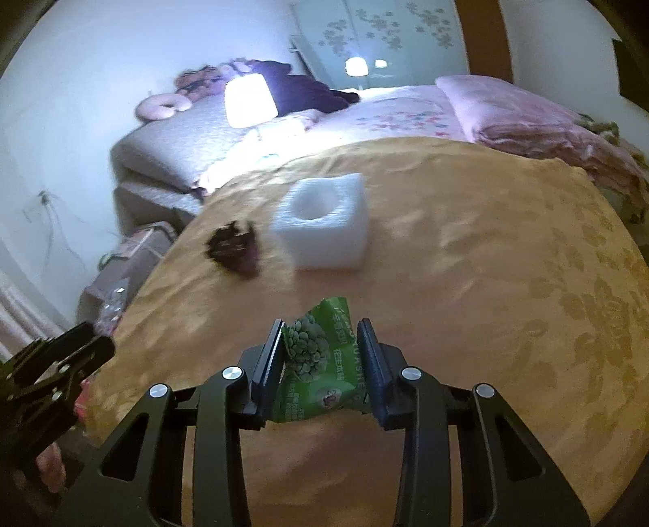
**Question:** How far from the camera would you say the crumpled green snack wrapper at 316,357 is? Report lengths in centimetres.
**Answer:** 10.2 cm

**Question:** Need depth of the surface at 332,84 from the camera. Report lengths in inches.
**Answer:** 112.0 in

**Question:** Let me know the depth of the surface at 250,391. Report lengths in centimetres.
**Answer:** 7.1 cm

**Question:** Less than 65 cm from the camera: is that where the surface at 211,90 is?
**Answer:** no

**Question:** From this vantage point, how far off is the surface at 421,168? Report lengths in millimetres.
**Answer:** 271 mm

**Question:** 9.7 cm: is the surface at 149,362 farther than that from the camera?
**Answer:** yes

